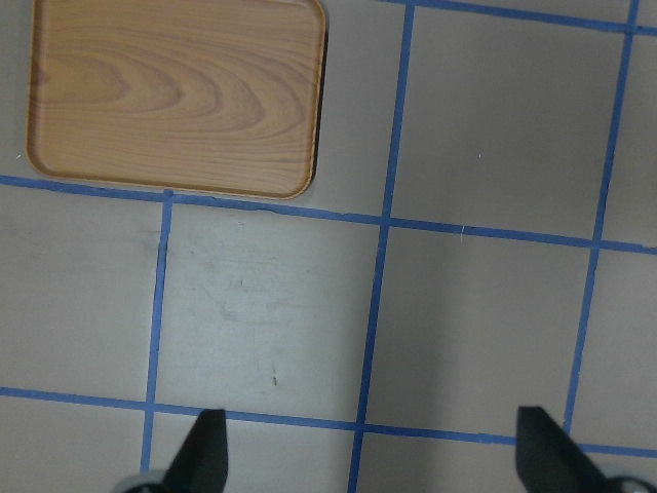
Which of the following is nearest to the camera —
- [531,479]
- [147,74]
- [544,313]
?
[531,479]

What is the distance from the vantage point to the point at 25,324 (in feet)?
1.731

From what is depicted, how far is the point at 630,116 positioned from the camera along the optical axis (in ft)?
1.723

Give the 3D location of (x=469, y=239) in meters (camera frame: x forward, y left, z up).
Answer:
(0.532, -0.153, 0.007)

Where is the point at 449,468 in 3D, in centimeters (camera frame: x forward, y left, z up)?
(55.3, -13.5, -26.0)

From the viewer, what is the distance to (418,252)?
0.532m

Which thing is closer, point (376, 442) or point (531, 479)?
point (531, 479)

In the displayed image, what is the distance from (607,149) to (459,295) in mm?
231

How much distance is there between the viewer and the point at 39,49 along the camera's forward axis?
19.80 inches

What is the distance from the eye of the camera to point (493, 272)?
1.756 ft

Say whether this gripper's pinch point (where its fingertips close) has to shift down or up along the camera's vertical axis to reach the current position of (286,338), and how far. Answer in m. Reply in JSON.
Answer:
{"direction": "down", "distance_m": 0.046}

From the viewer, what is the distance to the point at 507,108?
521mm

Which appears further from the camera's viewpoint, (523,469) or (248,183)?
(248,183)

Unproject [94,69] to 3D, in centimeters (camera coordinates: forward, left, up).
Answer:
(50.6, 25.4, 18.8)

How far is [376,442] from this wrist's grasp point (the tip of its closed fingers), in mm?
424

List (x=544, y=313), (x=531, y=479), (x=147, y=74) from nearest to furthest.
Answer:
(x=531, y=479)
(x=147, y=74)
(x=544, y=313)

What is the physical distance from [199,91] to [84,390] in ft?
1.174

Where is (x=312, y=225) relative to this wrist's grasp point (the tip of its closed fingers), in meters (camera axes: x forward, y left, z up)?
(0.366, 0.034, 0.081)

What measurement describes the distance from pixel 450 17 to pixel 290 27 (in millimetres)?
173

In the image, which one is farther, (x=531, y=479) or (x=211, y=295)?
(x=211, y=295)

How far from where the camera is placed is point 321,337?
0.537 metres

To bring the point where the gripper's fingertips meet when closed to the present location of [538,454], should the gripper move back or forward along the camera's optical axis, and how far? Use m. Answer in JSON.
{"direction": "back", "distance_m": 0.030}

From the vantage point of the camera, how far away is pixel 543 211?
0.531 m

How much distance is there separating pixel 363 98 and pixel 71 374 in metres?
0.449

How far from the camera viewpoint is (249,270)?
529 mm

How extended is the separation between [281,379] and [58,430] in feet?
0.858

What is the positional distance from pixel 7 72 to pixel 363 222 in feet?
1.361
